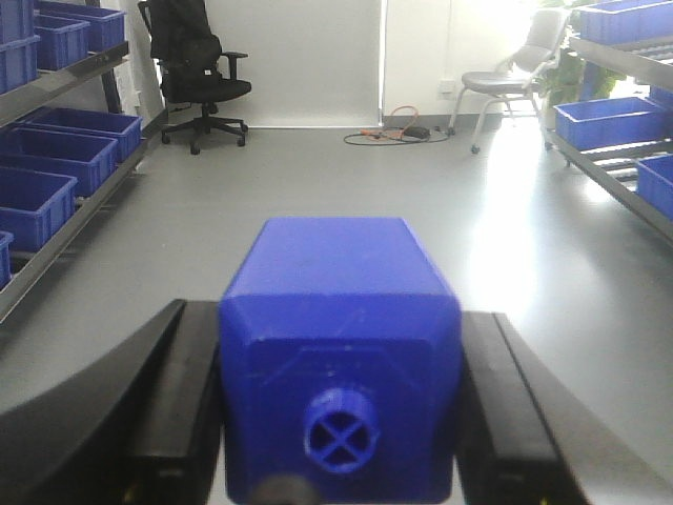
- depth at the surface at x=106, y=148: 2.3m
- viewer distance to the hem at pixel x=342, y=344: Not in the image
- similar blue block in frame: Yep
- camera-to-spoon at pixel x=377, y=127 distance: Not visible
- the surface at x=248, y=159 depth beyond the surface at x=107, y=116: 0.6m
